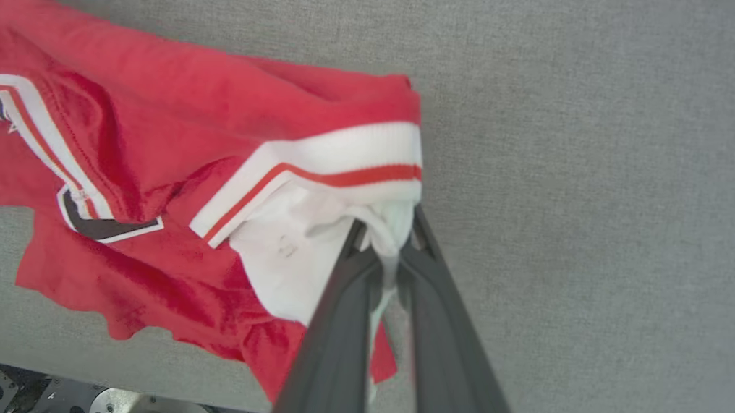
Q: What's the camera's distance to point column 129, row 399?
(A) 107.5 centimetres
(B) 24.1 centimetres
(C) 50.9 centimetres
A: (B)
Q: In this picture, how far from the camera is point column 616, row 116?
(A) 8.3 centimetres
(B) 20.0 centimetres
(C) 12.9 centimetres
A: (B)
Q: Estimate how far from the lens point column 519, row 155 is.
(A) 20.4 centimetres
(B) 14.2 centimetres
A: (A)
